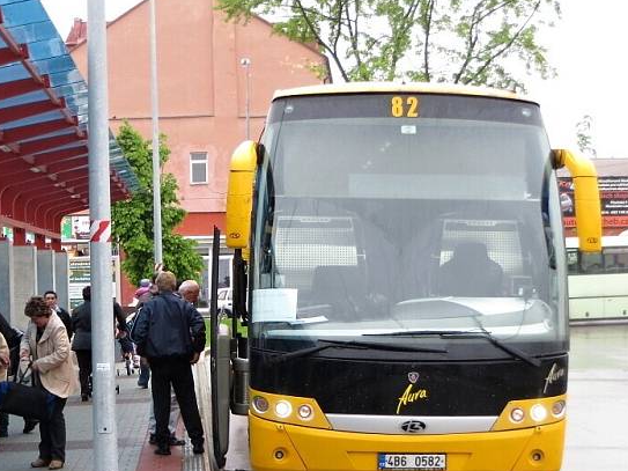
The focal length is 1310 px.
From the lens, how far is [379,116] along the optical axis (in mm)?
10972

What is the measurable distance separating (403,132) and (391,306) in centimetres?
157

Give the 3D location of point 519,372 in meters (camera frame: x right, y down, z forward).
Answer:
(1.58, 1.05, 10.07)

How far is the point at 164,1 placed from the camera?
5884 centimetres

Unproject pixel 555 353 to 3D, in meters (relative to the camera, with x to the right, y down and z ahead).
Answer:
(1.88, 0.92, 10.24)

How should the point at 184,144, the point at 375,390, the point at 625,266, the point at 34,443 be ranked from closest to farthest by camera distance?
the point at 375,390 < the point at 34,443 < the point at 625,266 < the point at 184,144

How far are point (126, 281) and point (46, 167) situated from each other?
38.7 metres

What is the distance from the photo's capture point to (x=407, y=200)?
1067cm

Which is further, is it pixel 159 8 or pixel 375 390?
pixel 159 8

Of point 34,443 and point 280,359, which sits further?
point 34,443

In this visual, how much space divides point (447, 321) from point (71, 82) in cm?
489

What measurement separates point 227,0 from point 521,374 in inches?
1060

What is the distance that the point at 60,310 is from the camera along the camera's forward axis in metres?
19.0

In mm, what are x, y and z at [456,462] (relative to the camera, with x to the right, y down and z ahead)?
(1084, 1728, 9979)

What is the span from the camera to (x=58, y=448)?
12.6 meters

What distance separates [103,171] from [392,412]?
9.55ft

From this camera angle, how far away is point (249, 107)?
190 ft

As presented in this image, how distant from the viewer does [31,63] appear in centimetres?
1149

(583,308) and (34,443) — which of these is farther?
(583,308)

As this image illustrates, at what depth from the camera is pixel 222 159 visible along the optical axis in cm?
5852

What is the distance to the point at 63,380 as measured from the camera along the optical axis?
12.6 metres

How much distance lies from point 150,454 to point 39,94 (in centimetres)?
387

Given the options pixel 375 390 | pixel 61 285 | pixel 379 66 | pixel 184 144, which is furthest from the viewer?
pixel 184 144
